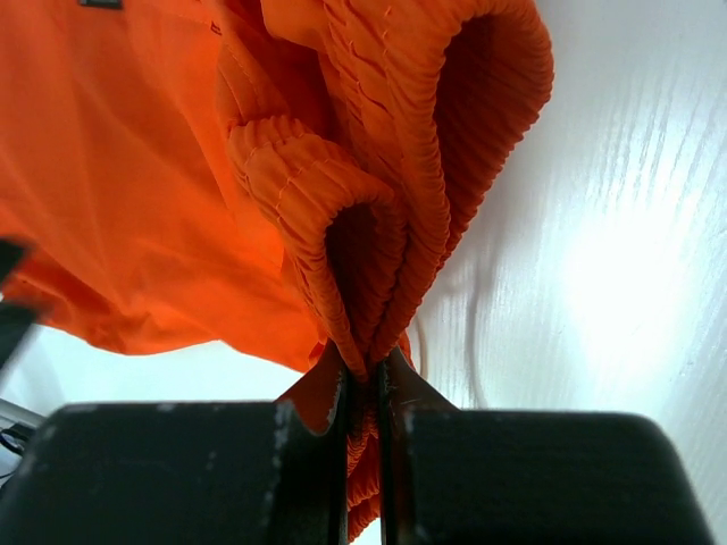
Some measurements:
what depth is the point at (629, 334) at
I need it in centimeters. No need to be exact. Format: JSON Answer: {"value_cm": 25}
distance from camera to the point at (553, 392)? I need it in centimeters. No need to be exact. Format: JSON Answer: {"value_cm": 28}
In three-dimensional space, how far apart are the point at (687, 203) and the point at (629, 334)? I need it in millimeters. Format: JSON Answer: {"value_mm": 80}
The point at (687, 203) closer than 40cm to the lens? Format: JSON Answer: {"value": true}
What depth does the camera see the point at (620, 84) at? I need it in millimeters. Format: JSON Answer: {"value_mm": 196}
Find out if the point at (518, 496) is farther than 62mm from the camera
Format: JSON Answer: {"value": false}
